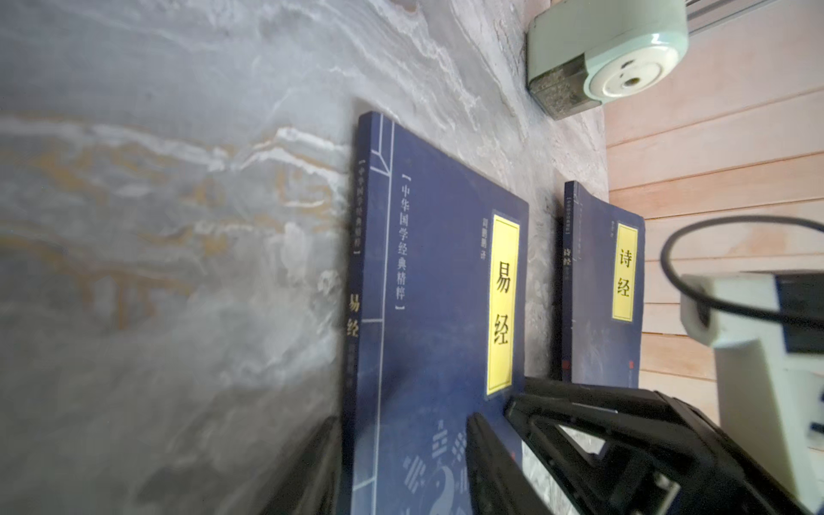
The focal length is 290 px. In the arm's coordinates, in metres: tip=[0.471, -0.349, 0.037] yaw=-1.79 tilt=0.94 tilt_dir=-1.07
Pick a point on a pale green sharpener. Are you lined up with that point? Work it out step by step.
Pale green sharpener: pixel (602, 47)
Going straight down, the gripper lands at: (389, 419)
Gap right in the image ≈ 0.140 m
Gap up in the image ≈ 0.186 m
Image right, in the arm's axes = (cos(yaw), sin(yaw)) = (cos(-1.79), sin(-1.79)) = (-0.217, -0.976)
Image up, in the arm's axes = (-sin(yaw), cos(yaw)) = (0.976, -0.217)
Move = gap right × image right + gap up × image up = 0.140 × (-0.217, -0.976) + 0.186 × (0.976, -0.217) = (0.151, -0.177) m
New position = tip + move = (0.471, -0.349) + (0.151, -0.177) = (0.622, -0.526) m
Length of the move = √(0.151² + (-0.177)²) = 0.233 m
Lined up (within 0.02 m)? 0.233 ≥ 0.02, so no
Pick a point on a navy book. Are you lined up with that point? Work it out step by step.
Navy book: pixel (436, 292)
Going straight down, the gripper lands at: (389, 419)
Gap right in the image ≈ 0.025 m
Gap up in the image ≈ 0.041 m
Image right, in the arm's axes = (cos(yaw), sin(yaw)) = (cos(-1.79), sin(-1.79)) = (-0.217, -0.976)
Image up, in the arm's axes = (-sin(yaw), cos(yaw)) = (0.976, -0.217)
Move = gap right × image right + gap up × image up = 0.025 × (-0.217, -0.976) + 0.041 × (0.976, -0.217) = (0.035, -0.033) m
New position = tip + move = (0.471, -0.349) + (0.035, -0.033) = (0.506, -0.382) m
Length of the move = √(0.035² + (-0.033)²) = 0.048 m
Lined up (within 0.02 m)? 0.048 ≥ 0.02, so no
